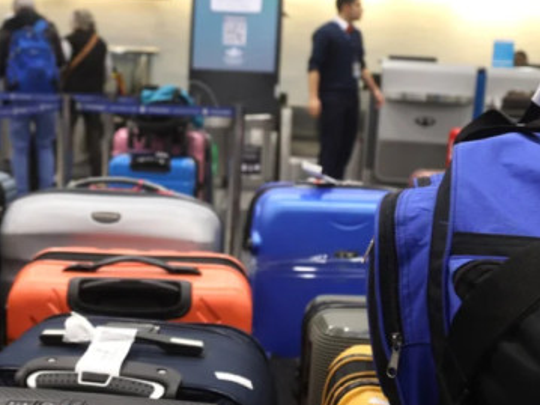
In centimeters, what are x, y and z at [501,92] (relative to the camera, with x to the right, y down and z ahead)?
(229, -110, 701)

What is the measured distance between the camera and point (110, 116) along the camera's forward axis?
18.0 ft

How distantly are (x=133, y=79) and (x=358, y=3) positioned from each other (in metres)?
5.65

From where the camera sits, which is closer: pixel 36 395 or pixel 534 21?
pixel 36 395

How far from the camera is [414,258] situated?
106 cm

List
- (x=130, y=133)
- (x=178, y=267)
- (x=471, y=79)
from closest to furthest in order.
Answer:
(x=178, y=267) < (x=130, y=133) < (x=471, y=79)

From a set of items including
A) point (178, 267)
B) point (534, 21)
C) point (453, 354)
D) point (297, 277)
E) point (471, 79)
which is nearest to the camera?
point (453, 354)

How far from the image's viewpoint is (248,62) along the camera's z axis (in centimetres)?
753

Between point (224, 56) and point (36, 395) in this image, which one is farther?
point (224, 56)

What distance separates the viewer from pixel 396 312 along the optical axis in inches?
42.5

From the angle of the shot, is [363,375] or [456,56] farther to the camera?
[456,56]

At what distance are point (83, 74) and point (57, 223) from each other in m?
4.95

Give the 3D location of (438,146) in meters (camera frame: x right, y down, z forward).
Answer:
(1.68, -0.57, 7.06)

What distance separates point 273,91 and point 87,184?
16.7 feet

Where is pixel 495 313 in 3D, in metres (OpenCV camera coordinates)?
(0.29, 0.14, 0.94)

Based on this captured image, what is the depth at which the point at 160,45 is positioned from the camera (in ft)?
36.6

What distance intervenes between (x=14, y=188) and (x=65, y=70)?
434 cm

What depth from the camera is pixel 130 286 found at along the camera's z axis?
1553 millimetres

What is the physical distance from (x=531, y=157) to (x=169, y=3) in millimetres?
10591

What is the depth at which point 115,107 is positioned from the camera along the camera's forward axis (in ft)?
15.1

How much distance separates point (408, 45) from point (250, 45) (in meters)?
4.45

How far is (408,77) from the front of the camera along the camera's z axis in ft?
22.6

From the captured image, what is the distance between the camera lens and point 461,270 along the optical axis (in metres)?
0.99
